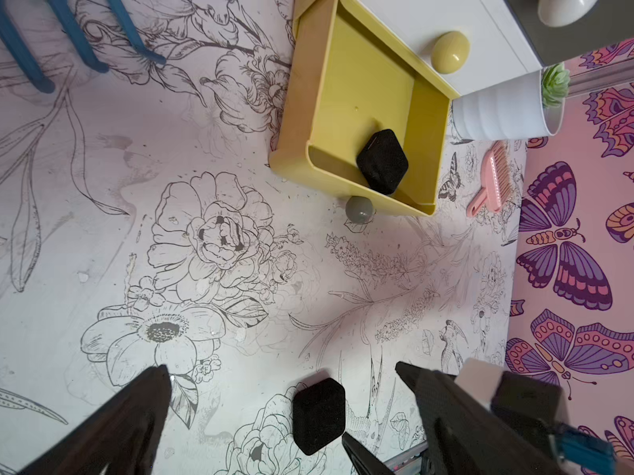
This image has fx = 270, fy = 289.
Q1. Which is more close to camera, point (357, 122) or point (174, 350)?
A1. point (174, 350)

Q2. Report the depth value at point (314, 94). Answer in cm.
A2. 20.4

Q3. Let me know the depth of point (1, 298). Answer in cm.
A3. 14.4

